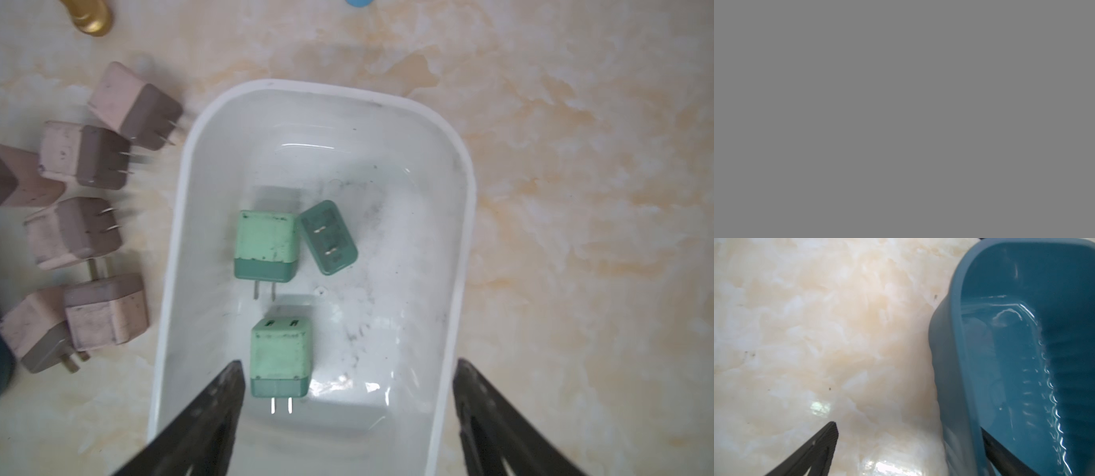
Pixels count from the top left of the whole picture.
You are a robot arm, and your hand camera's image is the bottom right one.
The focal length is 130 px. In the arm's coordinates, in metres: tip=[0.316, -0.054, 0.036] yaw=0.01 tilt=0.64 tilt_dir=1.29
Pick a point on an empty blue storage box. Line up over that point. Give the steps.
Empty blue storage box: pixel (1044, 341)
Spot straight below the gripper: (897, 417)
Error right in the image ≈ 0.167 m
Error up in the image ≈ 0.071 m
Image right, in the arm's axes = (cos(yaw), sin(yaw)) = (cos(0.01), sin(0.01)) = (1.000, 0.010)
Image up, in the arm's axes = (-sin(yaw), cos(yaw)) = (-0.010, 1.000)
Move = error right · image right + error up · image up = 0.167 · (1.000, 0.010) + 0.071 · (-0.010, 1.000) = (0.166, 0.073) m
Goal = tip + move = (0.316, -0.054) + (0.166, 0.073) = (0.482, 0.019) m
Length of the move = √(0.166² + 0.073²) = 0.181 m
Lined up before the move (within 0.02 m)? 0.181 ≥ 0.02, so no
